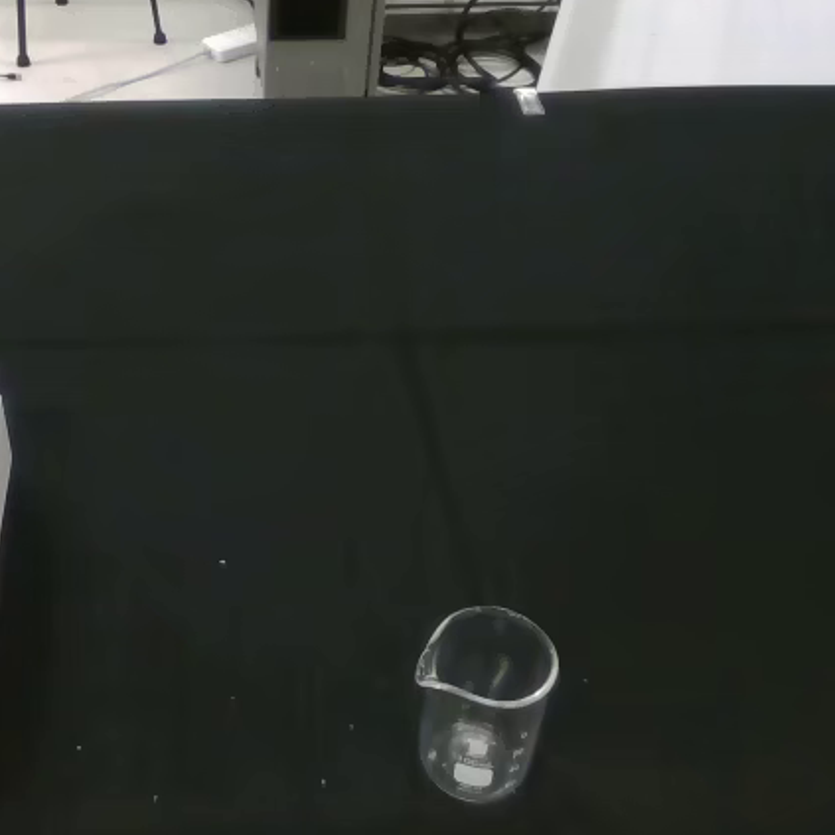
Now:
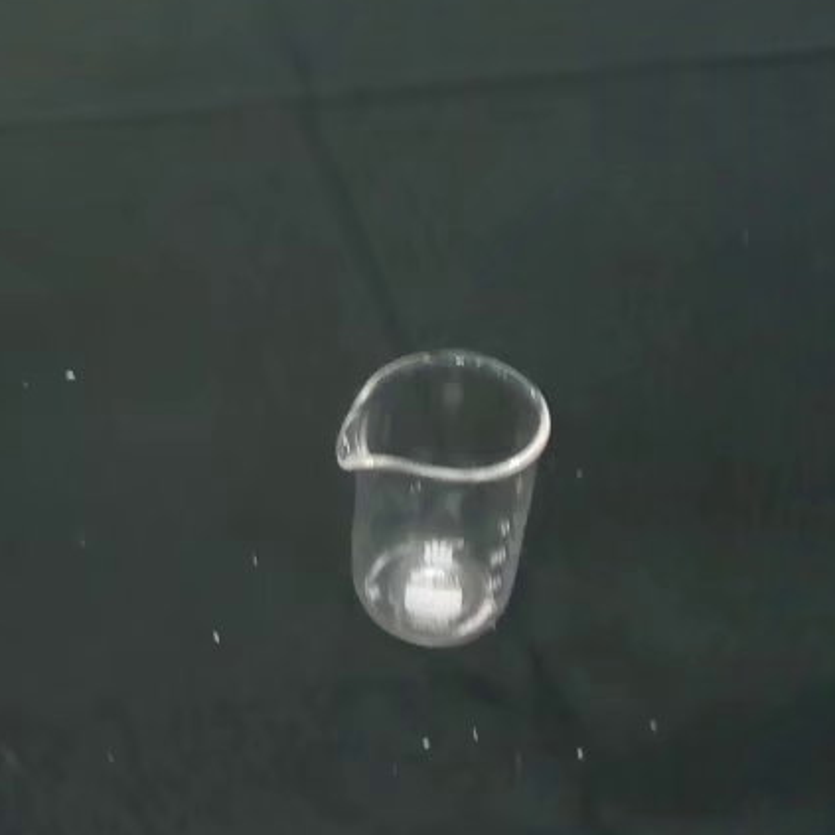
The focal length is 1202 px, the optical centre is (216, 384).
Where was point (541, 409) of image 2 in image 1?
[553, 661]
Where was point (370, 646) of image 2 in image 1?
[427, 799]
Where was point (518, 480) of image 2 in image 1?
[534, 705]
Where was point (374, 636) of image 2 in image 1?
[431, 790]
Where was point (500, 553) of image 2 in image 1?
[520, 749]
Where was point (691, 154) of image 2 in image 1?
[703, 414]
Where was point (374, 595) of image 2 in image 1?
[432, 763]
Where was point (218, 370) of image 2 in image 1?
[330, 569]
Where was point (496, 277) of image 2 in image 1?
[541, 510]
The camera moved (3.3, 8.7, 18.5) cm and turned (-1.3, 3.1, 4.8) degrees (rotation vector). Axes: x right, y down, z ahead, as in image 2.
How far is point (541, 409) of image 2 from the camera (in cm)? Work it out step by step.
In image 1: (553, 661)
Lens distortion: small
Corrected for the turn = (553, 661) rotated by (1.3, -3.1, -4.8) degrees = (503, 603)
Parallax in y = 603 - 409 = 194 px
Pixels from centre = 603 - 384 = 219 px
Depth = (focal length * move down - pixels from centre * move ahead) / parallax = (1202 * 8.7 - 219 * 18.5) / 194 = (10457.4 - 4051.5) / 194 = 6405.9 / 194 = 33.0 cm
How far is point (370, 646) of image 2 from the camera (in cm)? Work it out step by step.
In image 1: (427, 799)
Lens distortion: small
Corrected for the turn = (427, 799) rotated by (1.3, -3.1, -4.8) degrees = (391, 749)
Parallax in y = 749 - 646 = 103 px
Pixels from centre = 749 - 384 = 365 px
Depth = (focal length * move down - pixels from centre * move ahead) / parallax = (1202 * 8.7 - 365 * 18.5) / 103 = (10457.4 - 6752.5) / 103 = 3704.9 / 103 = 36.0 cm
